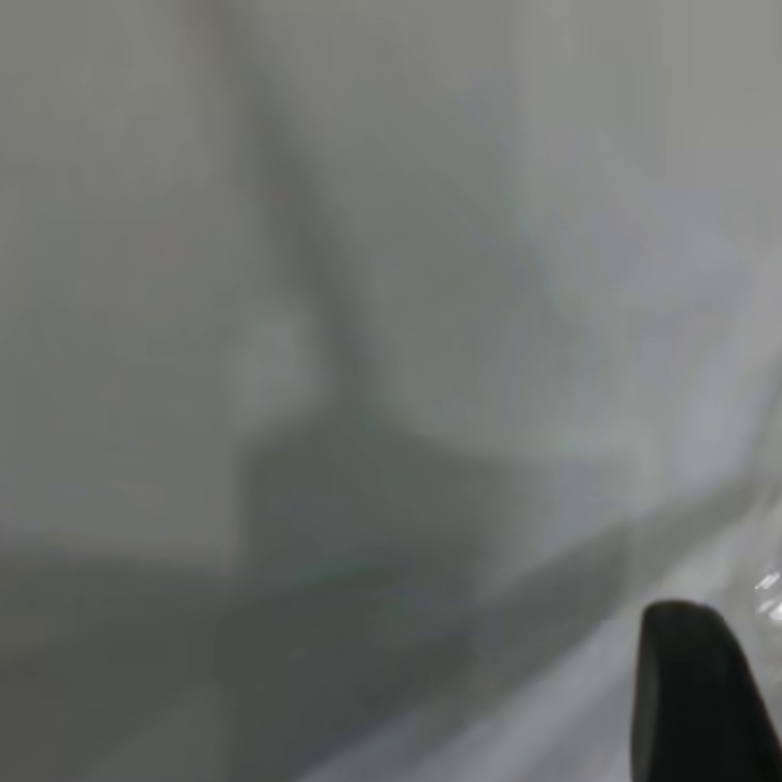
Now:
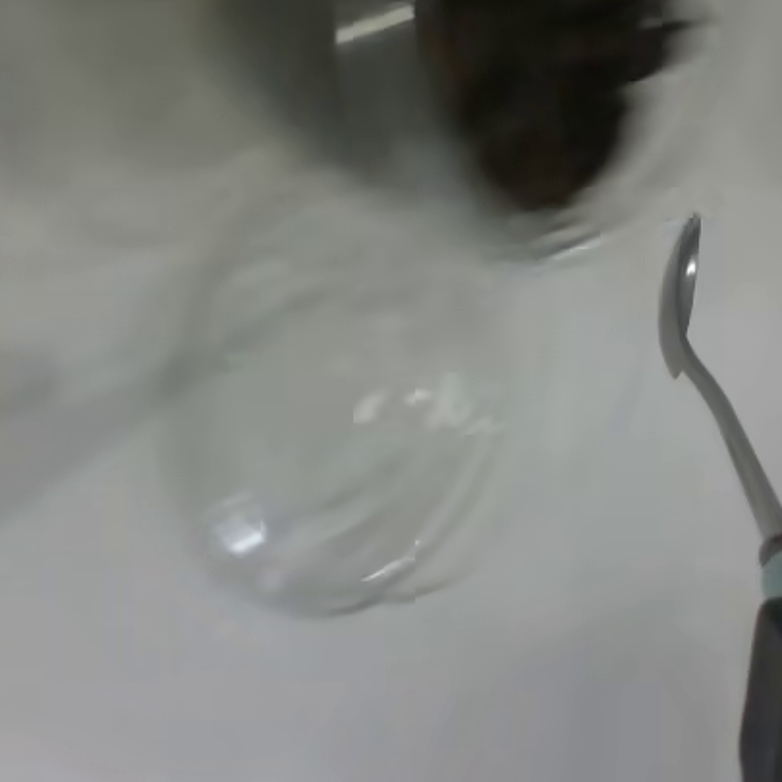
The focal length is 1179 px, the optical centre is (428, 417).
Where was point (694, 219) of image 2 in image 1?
out of view
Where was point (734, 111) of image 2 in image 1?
out of view
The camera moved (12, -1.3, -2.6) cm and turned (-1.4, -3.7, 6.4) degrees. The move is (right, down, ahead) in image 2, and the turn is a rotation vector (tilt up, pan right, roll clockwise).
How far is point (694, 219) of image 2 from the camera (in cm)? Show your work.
In image 1: out of view, so can't triangulate
Depth by eye ≈ 35.9 cm
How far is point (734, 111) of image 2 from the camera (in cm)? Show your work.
In image 1: out of view, so can't triangulate
Depth by eye ≈ 36.6 cm
